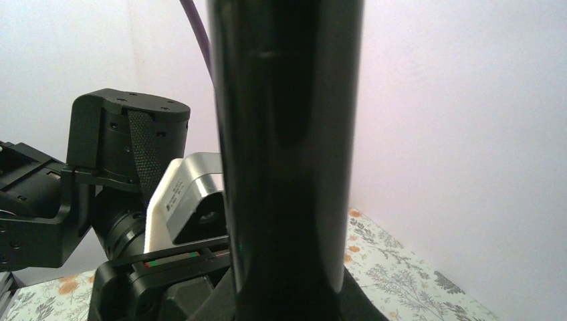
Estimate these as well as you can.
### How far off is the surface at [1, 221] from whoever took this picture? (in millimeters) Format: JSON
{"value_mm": 173}

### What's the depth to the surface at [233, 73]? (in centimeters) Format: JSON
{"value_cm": 4.9}

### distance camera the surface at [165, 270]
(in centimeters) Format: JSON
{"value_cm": 13.6}

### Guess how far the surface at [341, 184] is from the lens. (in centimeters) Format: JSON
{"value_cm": 5.8}

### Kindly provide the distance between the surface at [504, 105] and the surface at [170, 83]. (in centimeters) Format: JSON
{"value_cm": 54.8}

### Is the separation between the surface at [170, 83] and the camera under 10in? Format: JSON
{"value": false}

